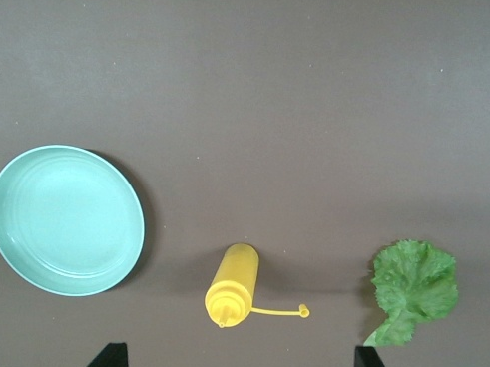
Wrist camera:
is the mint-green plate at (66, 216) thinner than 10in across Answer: Yes.
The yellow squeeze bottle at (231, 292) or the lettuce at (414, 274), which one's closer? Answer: The yellow squeeze bottle.
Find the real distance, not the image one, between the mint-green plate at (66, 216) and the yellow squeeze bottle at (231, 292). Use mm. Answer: 273mm.
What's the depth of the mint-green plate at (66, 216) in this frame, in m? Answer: 0.502m.
